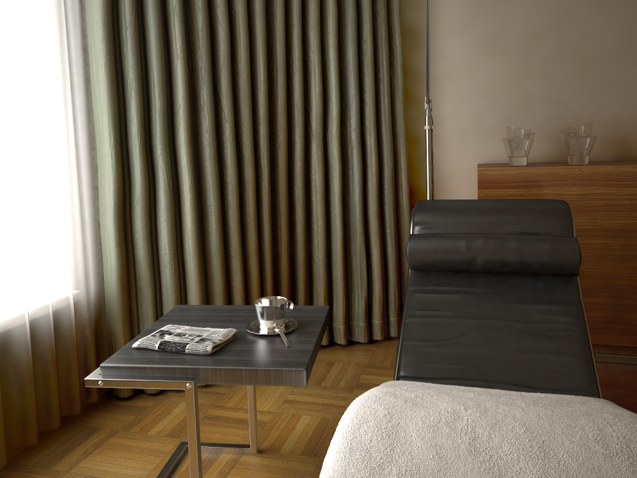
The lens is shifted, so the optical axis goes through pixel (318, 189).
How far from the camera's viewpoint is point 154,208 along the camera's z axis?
7.65ft

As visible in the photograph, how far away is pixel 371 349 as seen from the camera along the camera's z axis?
9.04 ft

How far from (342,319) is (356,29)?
1.44 meters

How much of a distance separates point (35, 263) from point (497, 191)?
6.40 ft

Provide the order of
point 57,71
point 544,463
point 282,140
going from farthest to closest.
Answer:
point 282,140 > point 57,71 > point 544,463

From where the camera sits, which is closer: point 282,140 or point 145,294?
point 145,294

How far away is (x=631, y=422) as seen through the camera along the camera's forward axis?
102 centimetres

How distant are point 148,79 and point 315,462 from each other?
157cm

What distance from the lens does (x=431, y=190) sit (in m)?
2.37

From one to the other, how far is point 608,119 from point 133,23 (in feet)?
7.58

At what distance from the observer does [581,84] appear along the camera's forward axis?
111 inches

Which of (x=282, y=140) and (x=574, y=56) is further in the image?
(x=574, y=56)

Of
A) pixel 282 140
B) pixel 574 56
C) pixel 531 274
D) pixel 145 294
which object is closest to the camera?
pixel 531 274

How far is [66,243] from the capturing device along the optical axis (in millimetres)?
2050

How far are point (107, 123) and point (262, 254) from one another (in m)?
0.90

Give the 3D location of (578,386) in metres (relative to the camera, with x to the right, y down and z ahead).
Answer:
(0.72, 0.55, 1.53)

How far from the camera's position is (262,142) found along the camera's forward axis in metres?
2.51

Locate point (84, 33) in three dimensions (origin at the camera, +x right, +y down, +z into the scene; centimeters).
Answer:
(-94, -62, 219)

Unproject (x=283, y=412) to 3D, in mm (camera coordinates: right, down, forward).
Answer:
(-137, 870, 2140)

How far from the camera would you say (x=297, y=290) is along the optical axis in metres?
2.73

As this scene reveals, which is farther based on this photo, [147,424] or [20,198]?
[147,424]

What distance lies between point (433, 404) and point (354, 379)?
4.45ft

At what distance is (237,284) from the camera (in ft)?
8.05
